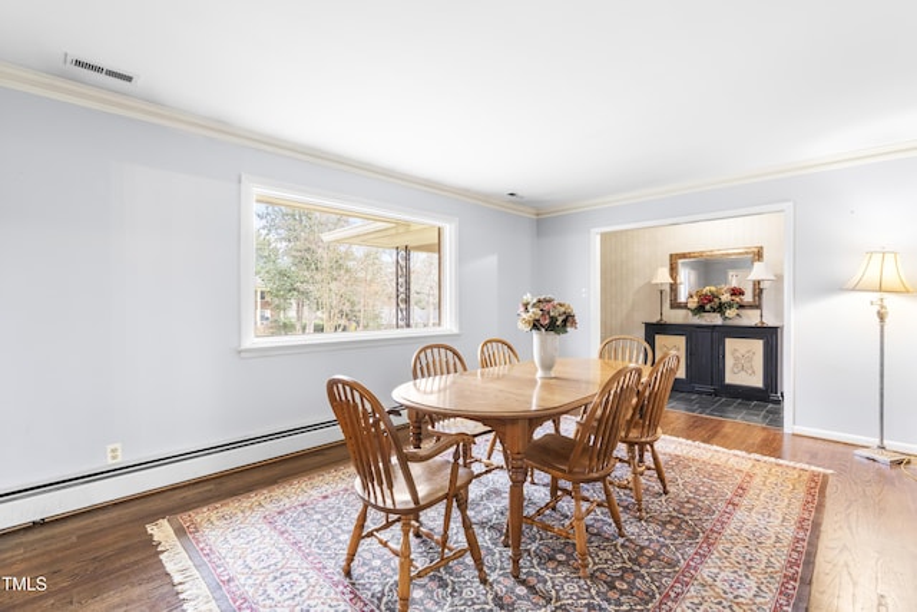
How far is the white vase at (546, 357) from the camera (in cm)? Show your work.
Edge pixels: (546, 331), (546, 377)
Actual size ≈ 28.8 cm
Size in pixels = 377 − 331 = 46 px
Focal length ≈ 440 px
Depth = focal length × actual size / size in pixels = 440 × 28.8 / 46 = 275.5 cm
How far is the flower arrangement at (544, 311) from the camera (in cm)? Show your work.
Edge pixels: (517, 314), (576, 319)
Actual size ≈ 36.2 cm
Size in pixels = √((576 − 517)² + (319 − 314)²) = 59 px
Depth = focal length × actual size / size in pixels = 440 × 36.2 / 59 = 270.0 cm
